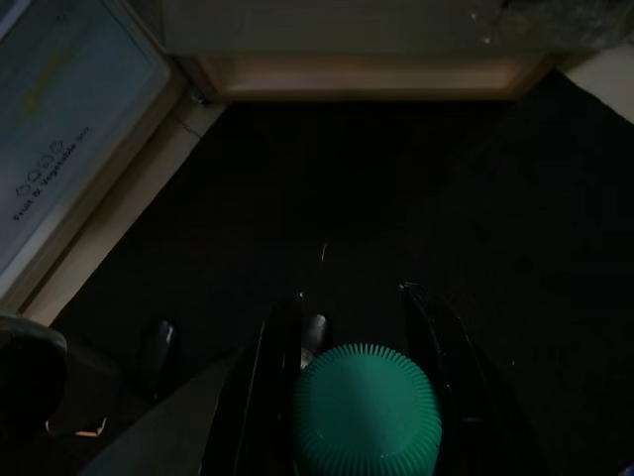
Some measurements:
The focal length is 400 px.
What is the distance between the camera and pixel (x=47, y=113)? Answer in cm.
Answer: ~53.6 centimetres
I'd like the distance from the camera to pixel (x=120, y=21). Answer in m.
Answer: ~0.529 metres
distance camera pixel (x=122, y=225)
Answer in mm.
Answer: ~671 millimetres
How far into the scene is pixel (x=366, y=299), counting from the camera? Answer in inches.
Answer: ~24.3 inches
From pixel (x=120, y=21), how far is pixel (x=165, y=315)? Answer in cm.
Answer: ~43.2 centimetres
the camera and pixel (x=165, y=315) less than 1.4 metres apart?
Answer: yes
